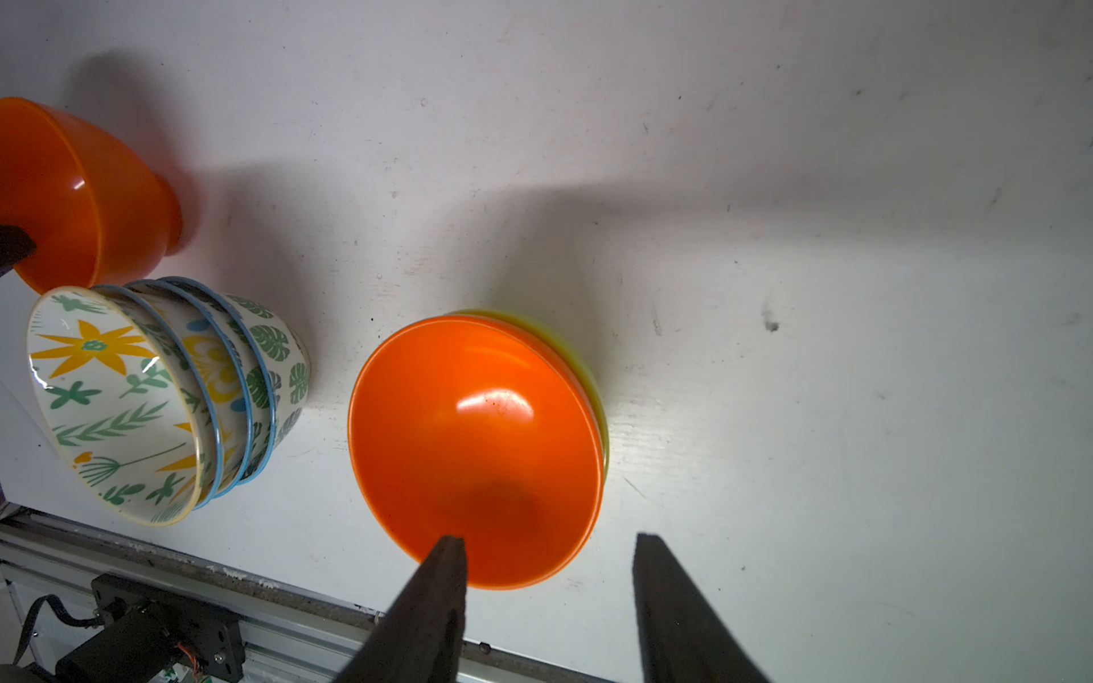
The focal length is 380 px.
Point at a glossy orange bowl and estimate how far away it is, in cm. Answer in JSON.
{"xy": [476, 444], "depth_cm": 20.4}
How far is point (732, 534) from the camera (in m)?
0.212
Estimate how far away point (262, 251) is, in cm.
25.9
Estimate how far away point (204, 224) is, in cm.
26.8
